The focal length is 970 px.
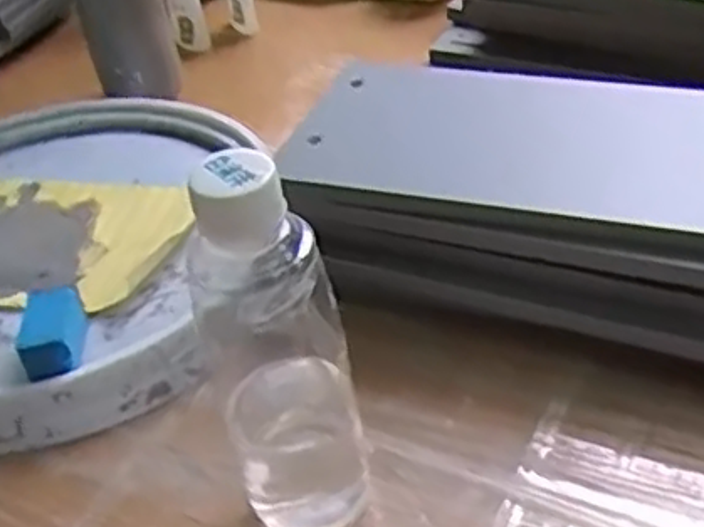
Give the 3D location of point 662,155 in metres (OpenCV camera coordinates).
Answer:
(0.242, -0.084, 0.741)

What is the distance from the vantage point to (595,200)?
748 millimetres

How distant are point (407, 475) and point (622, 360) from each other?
0.453 ft

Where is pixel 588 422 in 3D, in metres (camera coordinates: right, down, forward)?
(0.118, 0.079, 0.479)

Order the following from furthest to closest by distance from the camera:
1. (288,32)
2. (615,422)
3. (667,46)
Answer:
(288,32), (667,46), (615,422)

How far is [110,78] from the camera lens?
2.455ft

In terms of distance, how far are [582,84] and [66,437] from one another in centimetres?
43.0

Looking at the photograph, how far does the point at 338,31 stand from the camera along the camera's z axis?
882 mm

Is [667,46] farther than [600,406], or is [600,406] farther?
[667,46]

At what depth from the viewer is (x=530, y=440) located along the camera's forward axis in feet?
1.557

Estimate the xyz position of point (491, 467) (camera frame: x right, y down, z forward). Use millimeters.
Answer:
(68, 99, 467)

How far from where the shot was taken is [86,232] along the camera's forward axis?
61.4 centimetres

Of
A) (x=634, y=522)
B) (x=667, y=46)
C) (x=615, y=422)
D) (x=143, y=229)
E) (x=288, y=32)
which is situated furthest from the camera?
(x=288, y=32)

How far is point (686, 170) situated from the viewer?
0.748m

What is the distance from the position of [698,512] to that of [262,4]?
59.0cm

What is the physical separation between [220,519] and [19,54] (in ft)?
1.883

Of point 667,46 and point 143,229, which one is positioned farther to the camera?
point 667,46

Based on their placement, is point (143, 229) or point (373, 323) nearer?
point (373, 323)

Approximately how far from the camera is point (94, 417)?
1.678 feet

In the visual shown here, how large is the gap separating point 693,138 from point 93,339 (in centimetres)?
47.4

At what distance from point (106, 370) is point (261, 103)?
1.385 feet

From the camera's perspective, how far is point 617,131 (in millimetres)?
726

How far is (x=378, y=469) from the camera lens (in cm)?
47.2
